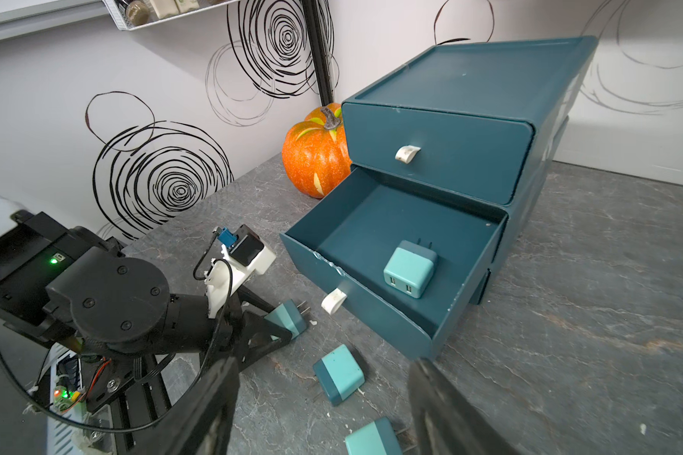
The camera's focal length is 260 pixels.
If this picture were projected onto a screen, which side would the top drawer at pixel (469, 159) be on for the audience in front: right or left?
right
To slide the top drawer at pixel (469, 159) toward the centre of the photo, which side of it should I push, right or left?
right
